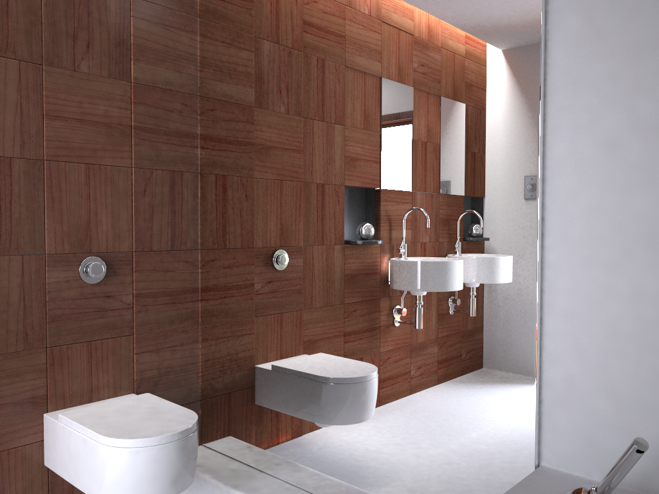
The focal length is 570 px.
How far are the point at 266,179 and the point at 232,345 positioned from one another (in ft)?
2.19

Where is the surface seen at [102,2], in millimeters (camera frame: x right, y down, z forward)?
(-818, -878, 2052)

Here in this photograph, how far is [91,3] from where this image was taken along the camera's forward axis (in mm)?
2022

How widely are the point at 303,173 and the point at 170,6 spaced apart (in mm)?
928

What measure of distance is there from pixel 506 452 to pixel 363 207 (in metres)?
0.80

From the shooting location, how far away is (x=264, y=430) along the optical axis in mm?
2125

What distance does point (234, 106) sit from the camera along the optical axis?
2.20m

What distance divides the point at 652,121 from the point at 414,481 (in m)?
1.15

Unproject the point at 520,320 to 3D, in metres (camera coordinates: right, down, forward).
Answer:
(0.48, 0.18, 1.44)

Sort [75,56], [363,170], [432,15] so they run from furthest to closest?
[75,56]
[363,170]
[432,15]

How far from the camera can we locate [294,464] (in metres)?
2.02

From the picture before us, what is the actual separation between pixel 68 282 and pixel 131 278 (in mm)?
236

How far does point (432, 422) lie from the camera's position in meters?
1.63

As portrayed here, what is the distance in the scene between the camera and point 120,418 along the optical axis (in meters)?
1.82

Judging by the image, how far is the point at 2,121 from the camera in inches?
72.0

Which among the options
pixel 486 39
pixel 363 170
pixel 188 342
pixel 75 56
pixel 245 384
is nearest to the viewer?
pixel 486 39

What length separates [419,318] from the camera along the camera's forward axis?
5.41ft

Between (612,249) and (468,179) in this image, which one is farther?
(468,179)

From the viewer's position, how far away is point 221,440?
2309 mm

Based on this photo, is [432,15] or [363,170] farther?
[363,170]

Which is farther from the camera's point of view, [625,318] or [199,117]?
[199,117]

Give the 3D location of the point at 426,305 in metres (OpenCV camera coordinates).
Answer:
(0.28, 0.17, 1.63)

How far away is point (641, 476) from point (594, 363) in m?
0.26
